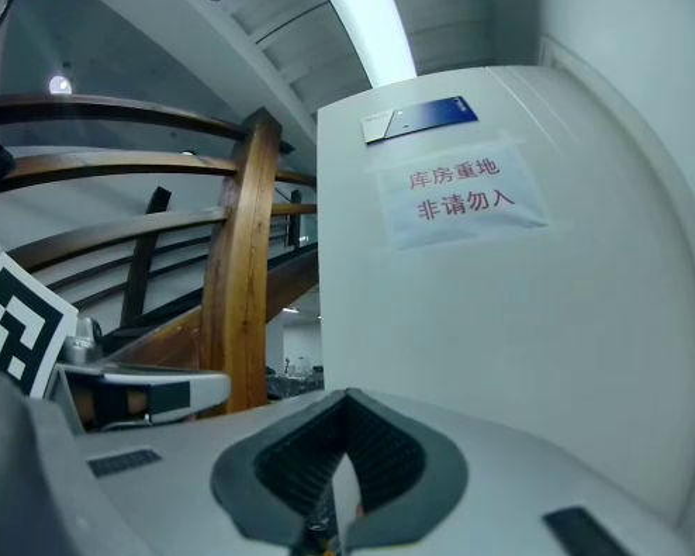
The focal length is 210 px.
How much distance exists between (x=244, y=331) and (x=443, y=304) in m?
0.523

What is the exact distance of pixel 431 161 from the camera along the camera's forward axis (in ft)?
1.308

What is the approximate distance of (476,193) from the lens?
34.8 centimetres

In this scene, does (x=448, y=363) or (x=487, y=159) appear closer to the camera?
(x=448, y=363)

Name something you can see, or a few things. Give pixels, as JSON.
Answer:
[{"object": "key", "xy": [342, 487]}]

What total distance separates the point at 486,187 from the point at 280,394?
112.8 centimetres

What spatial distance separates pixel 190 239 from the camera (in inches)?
67.67

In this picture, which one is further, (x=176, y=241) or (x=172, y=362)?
(x=176, y=241)

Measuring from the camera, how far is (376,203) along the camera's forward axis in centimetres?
41.8

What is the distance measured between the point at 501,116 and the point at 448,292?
454mm

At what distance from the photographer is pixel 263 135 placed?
78.8cm

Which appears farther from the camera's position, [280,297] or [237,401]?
[280,297]

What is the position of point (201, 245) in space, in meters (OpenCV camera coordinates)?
(-1.412, -0.318, 1.822)

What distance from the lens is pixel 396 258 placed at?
0.373 metres

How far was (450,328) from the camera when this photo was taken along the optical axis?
12.23 inches

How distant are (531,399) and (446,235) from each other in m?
0.300

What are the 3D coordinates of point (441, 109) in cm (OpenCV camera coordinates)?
(23.3, -42.4, 42.7)

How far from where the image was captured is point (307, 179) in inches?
47.58
